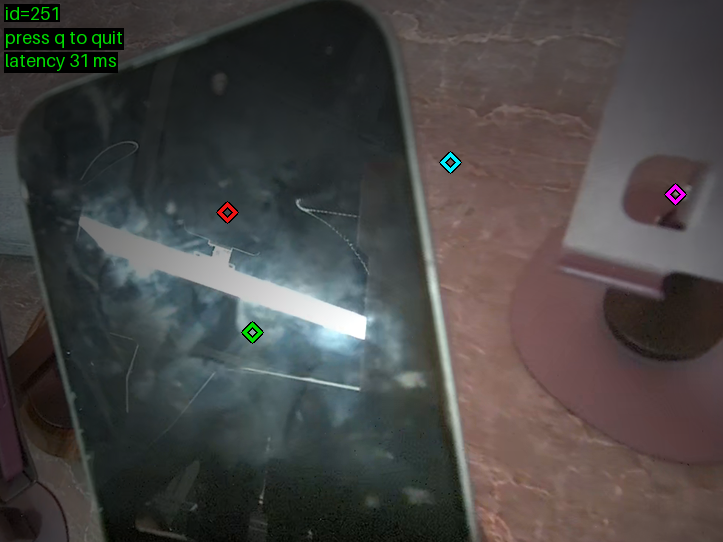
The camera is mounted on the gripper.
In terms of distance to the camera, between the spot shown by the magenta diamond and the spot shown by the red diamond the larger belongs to the spot shown by the magenta diamond.
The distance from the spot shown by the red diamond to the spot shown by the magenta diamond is 4.0 in.
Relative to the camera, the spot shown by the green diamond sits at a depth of 3.2 in.
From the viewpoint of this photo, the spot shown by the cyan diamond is 8.8 in away.
